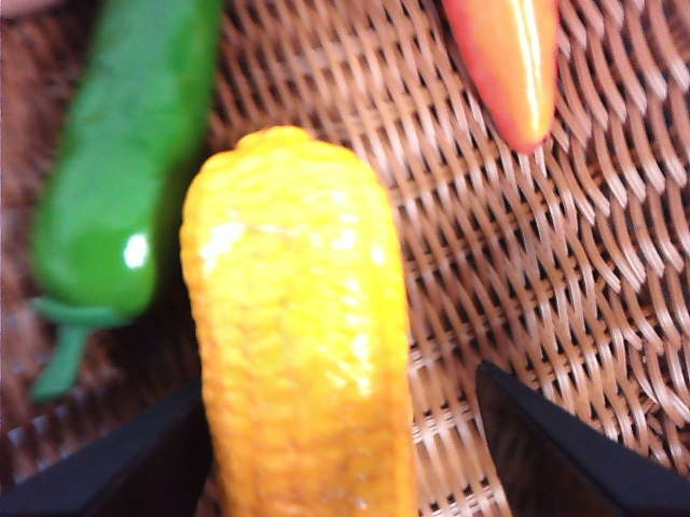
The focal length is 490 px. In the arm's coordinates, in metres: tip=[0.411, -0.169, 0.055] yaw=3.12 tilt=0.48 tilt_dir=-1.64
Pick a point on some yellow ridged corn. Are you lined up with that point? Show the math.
Yellow ridged corn: at (297, 345)
Spot straight below the gripper: (357, 376)
Offset right in the image ≈ -0.012 m
Offset up in the image ≈ 0.010 m
Image right, in the arm's axes = (cos(yaw), sin(yaw)) = (cos(3.12), sin(3.12)) = (-1.000, 0.022)
Image up, in the arm's axes = (-sin(yaw), cos(yaw)) = (-0.022, -1.000)
Move = offset right × image right + offset up × image up = -0.012 × (-1.000, 0.022) + 0.010 × (-0.022, -1.000) = (0.012, -0.010) m
New position = tip + move = (0.411, -0.169) + (0.012, -0.010) = (0.423, -0.179) m
Distance to move = √(0.012² + (-0.010)²) = 0.016 m
Lined up (within 0.02 m)? 0.016 < 0.02, so yes
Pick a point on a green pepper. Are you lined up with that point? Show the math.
Green pepper: at (120, 183)
Spot straight below the gripper: (357, 376)
Offset right in the image ≈ -0.052 m
Offset up in the image ≈ 0.045 m
Image right, in the arm's axes = (cos(yaw), sin(yaw)) = (cos(3.12), sin(3.12)) = (-1.000, 0.022)
Image up, in the arm's axes = (-sin(yaw), cos(yaw)) = (-0.022, -1.000)
Move = offset right × image right + offset up × image up = -0.052 × (-1.000, 0.022) + 0.045 × (-0.022, -1.000) = (0.051, -0.046) m
New position = tip + move = (0.411, -0.169) + (0.051, -0.046) = (0.462, -0.215) m
Distance to move = √(0.051² + (-0.046)²) = 0.069 m
Lined up (within 0.02 m)? 0.069 ≥ 0.02, so no
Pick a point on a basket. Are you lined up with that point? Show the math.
Basket: at (518, 238)
Spot straight below the gripper: (357, 376)
Offset right in the image ≈ 0.048 m
Offset up in the image ≈ 0.038 m
Image right, in the arm's axes = (cos(yaw), sin(yaw)) = (cos(3.12), sin(3.12)) = (-1.000, 0.022)
Image up, in the arm's axes = (-sin(yaw), cos(yaw)) = (-0.022, -1.000)
Move = offset right × image right + offset up × image up = 0.048 × (-1.000, 0.022) + 0.038 × (-0.022, -1.000) = (-0.049, -0.037) m
New position = tip + move = (0.411, -0.169) + (-0.049, -0.037) = (0.362, -0.206) m
Distance to move = √((-0.049)² + (-0.037)²) = 0.061 m
Lined up (within 0.02 m)? 0.061 ≥ 0.02, so no
